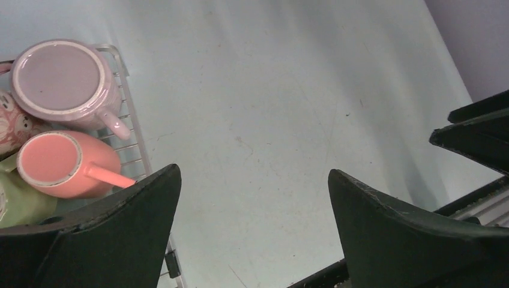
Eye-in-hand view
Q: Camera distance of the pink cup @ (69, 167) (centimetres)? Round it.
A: 26
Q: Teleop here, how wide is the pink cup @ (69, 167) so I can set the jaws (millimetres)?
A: 75
